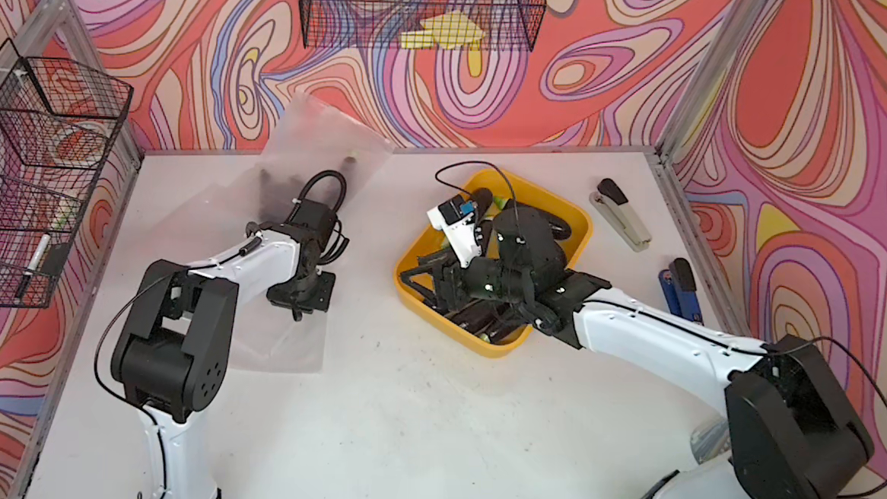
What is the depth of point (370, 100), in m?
1.172
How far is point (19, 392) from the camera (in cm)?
86.5
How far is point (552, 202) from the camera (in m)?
1.062
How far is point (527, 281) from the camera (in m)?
0.668
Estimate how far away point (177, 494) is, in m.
0.604
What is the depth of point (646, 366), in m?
0.557
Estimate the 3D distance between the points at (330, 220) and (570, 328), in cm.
38.4
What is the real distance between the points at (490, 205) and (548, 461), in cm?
47.2
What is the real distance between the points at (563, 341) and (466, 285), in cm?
14.6
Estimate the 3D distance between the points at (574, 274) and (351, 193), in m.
0.578
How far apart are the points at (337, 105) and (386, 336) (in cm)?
49.7
